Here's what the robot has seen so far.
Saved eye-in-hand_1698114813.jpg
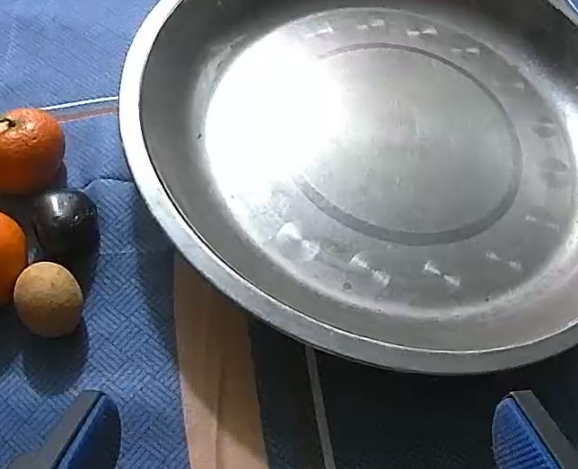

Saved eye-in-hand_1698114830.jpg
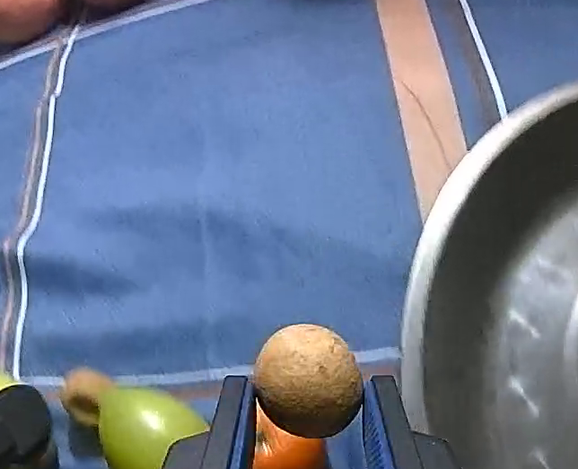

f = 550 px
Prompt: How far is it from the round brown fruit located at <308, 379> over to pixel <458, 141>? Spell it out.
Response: fifteen centimetres

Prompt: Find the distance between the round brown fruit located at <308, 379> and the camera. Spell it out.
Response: eleven centimetres

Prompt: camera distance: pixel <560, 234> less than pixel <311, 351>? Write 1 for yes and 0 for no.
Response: 0

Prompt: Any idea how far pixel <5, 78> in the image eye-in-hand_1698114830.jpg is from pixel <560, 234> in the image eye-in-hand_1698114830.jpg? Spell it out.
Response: thirty-four centimetres

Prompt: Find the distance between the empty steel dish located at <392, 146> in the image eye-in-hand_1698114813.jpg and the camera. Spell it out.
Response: twenty-three centimetres

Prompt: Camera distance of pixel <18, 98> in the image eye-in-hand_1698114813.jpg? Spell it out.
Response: twenty-three centimetres

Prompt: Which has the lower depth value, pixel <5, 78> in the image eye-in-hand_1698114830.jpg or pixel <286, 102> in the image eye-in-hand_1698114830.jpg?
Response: pixel <286, 102> in the image eye-in-hand_1698114830.jpg

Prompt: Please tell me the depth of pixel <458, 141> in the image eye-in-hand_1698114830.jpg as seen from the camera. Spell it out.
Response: twenty-two centimetres

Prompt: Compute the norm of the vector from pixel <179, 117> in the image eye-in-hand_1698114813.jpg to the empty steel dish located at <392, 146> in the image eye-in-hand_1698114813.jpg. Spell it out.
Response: nine centimetres

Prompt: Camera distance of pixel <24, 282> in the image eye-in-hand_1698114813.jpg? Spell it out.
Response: seventeen centimetres

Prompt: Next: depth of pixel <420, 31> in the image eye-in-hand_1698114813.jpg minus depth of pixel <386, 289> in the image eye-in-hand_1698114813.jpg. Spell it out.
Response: seven centimetres

